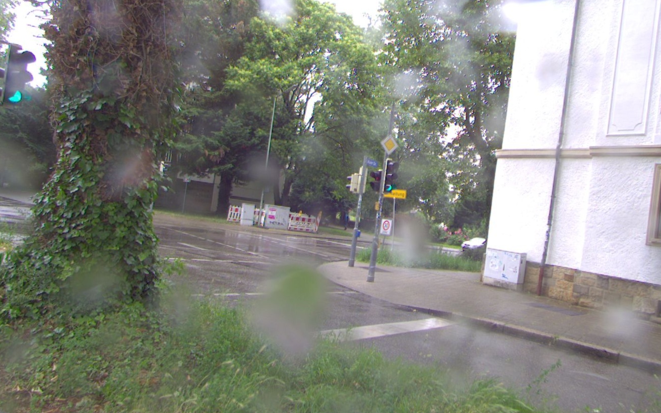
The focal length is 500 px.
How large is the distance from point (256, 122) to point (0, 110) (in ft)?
94.4

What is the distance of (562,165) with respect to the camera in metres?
12.9

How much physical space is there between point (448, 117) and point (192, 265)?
13840 millimetres

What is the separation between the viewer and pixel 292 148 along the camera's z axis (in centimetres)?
3752

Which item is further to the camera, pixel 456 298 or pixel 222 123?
pixel 222 123

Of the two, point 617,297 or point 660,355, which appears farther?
point 617,297

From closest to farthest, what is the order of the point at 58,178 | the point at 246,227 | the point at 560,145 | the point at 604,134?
the point at 604,134, the point at 560,145, the point at 246,227, the point at 58,178

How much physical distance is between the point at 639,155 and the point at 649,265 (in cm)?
249

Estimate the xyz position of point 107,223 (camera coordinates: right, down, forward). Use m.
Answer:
(-1.87, 0.14, 4.41)

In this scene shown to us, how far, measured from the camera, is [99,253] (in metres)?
4.35

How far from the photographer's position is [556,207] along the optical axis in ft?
42.4

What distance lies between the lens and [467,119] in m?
24.3

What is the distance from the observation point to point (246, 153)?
34958 millimetres

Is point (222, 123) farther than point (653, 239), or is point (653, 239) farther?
point (222, 123)

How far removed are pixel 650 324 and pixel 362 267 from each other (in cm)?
869

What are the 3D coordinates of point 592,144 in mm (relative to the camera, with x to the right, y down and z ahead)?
(6817, -1558, 12363)

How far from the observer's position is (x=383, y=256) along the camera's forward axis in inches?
729

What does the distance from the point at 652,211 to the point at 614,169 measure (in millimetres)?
1322

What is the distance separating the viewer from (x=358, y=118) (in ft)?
116

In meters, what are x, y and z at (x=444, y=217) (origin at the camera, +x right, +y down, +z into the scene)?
(15.78, 1.43, 67.33)

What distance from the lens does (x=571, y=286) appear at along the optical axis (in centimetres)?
1230

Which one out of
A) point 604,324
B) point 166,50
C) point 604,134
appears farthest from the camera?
point 604,134

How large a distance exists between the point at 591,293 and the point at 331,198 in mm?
38375
